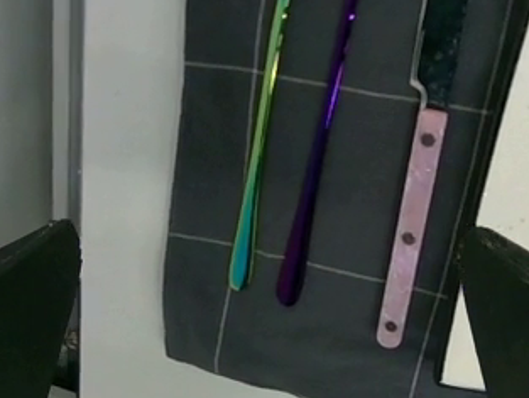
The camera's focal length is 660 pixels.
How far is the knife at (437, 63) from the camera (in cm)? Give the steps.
Real span ≈ 1.8 cm
Endpoints: (412, 58), (455, 67)
Apparent span = sqrt((455 - 412)^2 + (67 - 58)^2) = 44 px
Distance from the camera = focal length * real span / apparent span = 660 * 1.8 / 44 = 27.0 cm
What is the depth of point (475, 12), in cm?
25.9
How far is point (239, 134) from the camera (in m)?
0.302
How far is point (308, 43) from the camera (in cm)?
28.1
